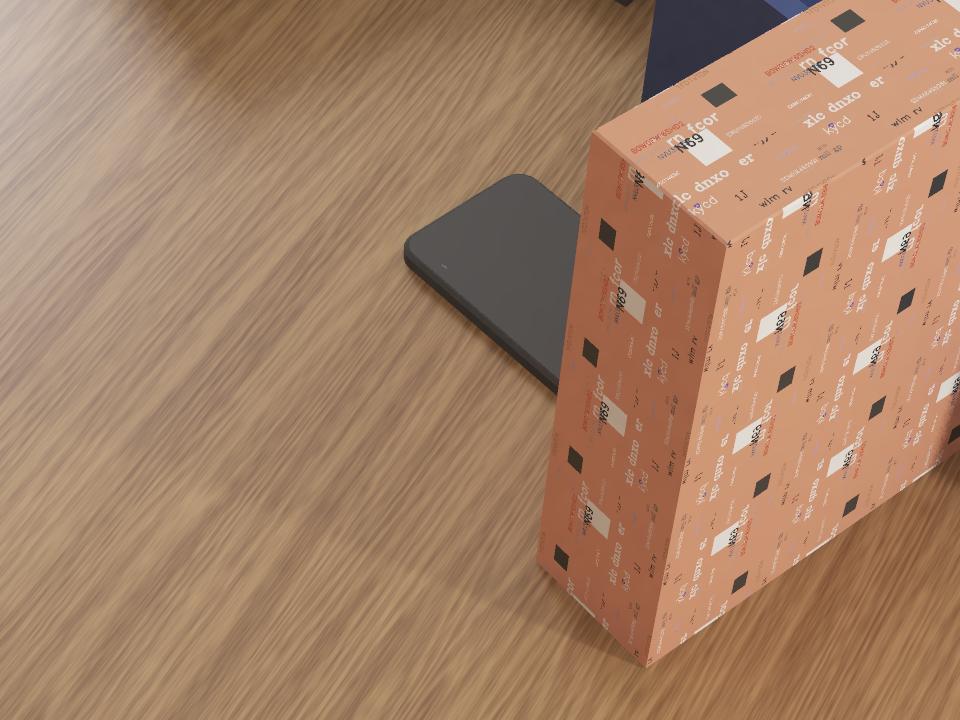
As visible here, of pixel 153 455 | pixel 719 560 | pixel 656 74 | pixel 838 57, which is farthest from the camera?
pixel 656 74

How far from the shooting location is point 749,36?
104.2 cm

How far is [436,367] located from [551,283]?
0.059 metres

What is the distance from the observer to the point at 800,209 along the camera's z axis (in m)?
0.821

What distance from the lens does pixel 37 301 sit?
1.065 meters

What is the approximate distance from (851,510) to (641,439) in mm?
143

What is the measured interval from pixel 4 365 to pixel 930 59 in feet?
1.254

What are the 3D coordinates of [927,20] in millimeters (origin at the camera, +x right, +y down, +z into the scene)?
(142, -108, 872)

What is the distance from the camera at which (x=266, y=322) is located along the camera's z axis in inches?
41.93

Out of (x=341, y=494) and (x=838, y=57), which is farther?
(x=341, y=494)

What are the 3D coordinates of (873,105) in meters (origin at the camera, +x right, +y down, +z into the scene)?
(0.121, -0.078, 0.845)

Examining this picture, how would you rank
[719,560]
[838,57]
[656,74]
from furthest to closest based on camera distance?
[656,74], [719,560], [838,57]

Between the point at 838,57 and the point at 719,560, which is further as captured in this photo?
the point at 719,560

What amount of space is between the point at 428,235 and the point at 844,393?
221mm

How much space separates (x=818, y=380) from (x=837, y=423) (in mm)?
39

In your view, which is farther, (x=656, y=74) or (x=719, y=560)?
(x=656, y=74)

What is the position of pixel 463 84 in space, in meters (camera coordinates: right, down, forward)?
(-0.007, -0.116, 1.158)

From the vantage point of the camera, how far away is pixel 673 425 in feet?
2.873

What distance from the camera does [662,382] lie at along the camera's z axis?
868mm

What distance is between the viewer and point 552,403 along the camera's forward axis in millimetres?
1047

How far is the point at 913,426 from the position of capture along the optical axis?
99.6cm

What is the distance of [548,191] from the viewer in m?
1.109

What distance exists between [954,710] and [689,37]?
0.284 metres
